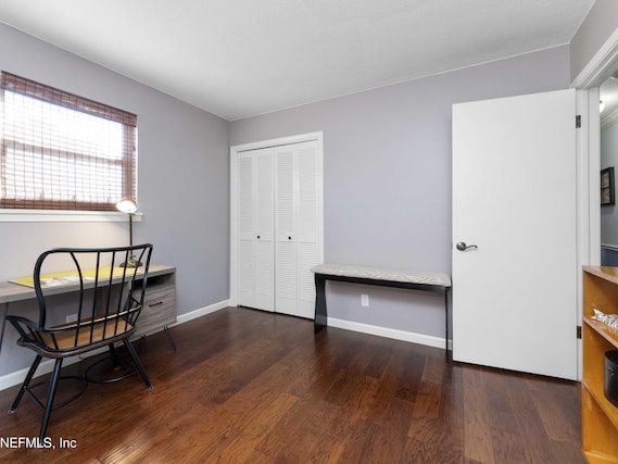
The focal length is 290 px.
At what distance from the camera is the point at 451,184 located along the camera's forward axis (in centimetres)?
251

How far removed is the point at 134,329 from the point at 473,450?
79.7 inches

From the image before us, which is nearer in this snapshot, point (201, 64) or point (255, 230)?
point (201, 64)

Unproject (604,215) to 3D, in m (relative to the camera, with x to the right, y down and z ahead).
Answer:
(3.51, -0.19, 3.47)

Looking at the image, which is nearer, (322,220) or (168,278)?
(168,278)

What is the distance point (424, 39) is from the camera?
211 centimetres

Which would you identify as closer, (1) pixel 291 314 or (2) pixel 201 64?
(2) pixel 201 64

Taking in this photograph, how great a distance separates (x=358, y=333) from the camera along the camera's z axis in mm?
2896

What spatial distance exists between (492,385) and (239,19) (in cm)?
298

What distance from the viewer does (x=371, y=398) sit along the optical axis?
5.97ft

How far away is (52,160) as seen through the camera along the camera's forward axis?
83.5 inches

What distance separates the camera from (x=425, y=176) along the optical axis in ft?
8.56

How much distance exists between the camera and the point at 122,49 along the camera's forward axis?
2189 mm

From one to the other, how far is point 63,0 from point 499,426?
11.4 feet

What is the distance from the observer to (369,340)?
2.72 meters

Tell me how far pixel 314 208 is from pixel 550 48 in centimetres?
231

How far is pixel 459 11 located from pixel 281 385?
271 centimetres

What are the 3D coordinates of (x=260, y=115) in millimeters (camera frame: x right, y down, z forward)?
(-606, -1428, 3512)

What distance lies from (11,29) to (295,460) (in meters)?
3.18

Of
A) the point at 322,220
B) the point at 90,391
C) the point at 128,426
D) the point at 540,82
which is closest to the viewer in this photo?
the point at 128,426

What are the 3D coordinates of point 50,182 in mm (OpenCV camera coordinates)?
(-1944, -374, 2115)

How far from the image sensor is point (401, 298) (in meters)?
2.72

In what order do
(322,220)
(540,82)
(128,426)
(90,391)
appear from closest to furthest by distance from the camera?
(128,426)
(90,391)
(540,82)
(322,220)
